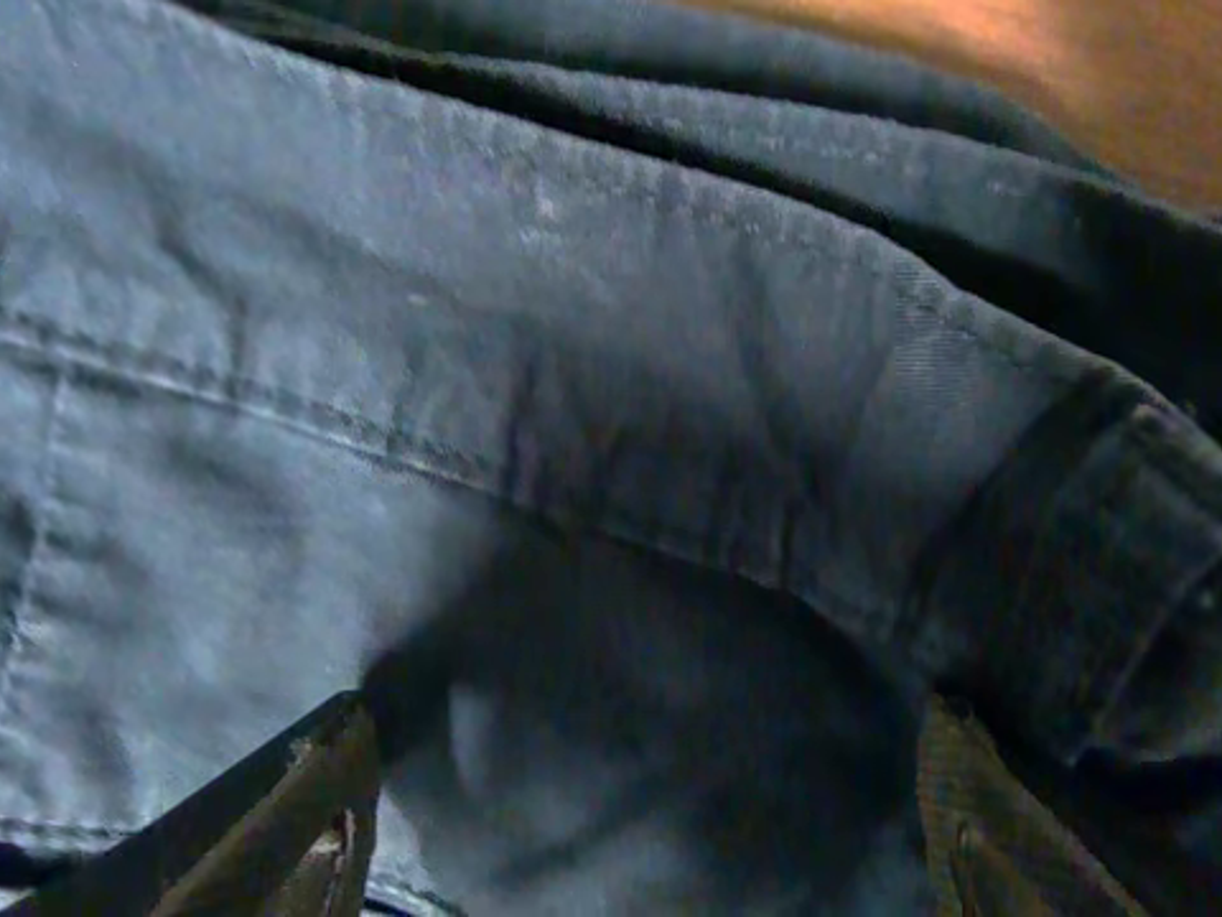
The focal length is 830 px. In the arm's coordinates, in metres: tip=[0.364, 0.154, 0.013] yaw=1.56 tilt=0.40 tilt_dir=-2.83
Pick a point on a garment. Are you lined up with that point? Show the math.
Garment: at (614, 345)
Spot straight below the gripper: (649, 735)
Offset right in the image: about -0.005 m
Offset up in the image: about 0.048 m
Image right, in the arm's axes = (cos(yaw), sin(yaw)) = (cos(1.56), sin(1.56)) = (0.011, 1.000)
Image up, in the arm's axes = (-sin(yaw), cos(yaw)) = (-1.000, 0.011)
Move = offset right * image right + offset up * image up = -0.005 * (0.011, 1.000) + 0.048 * (-1.000, 0.011) = (-0.048, -0.004) m
Goal = tip + move = (0.364, 0.154) + (-0.048, -0.004) = (0.316, 0.150) m
Distance to move = sqrt((-0.048)^2 + (-0.004)^2) = 0.048 m
Lined up (within 0.02 m)? 0.048 >= 0.02, so no
